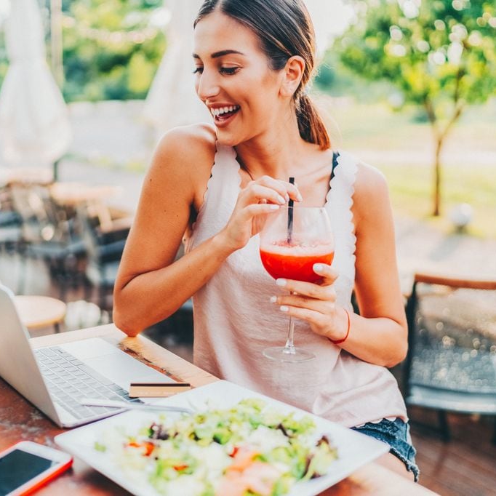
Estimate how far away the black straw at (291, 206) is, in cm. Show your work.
Endpoints: (292, 176), (289, 244)
Physical size ≈ 12.3 cm
Size in the image = √((292 - 289)² + (244 - 176)²) = 68 px
Focal length ≈ 640 px
Distance = focal length × physical size / size in the image = 640 × 12.3 / 68 = 115.8 cm
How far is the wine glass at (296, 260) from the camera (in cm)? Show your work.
Endpoints: (296, 205), (296, 361)
Physical size ≈ 28.6 cm
Size in the image = 361 - 205 = 156 px
Distance = focal length × physical size / size in the image = 640 × 28.6 / 156 = 117.3 cm
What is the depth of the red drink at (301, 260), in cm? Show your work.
Endpoints: (260, 257), (332, 262)
Physical size ≈ 13.4 cm
Size in the image = √((332 - 260)² + (262 - 257)²) = 72 px
Distance = focal length × physical size / size in the image = 640 × 13.4 / 72 = 119.1 cm
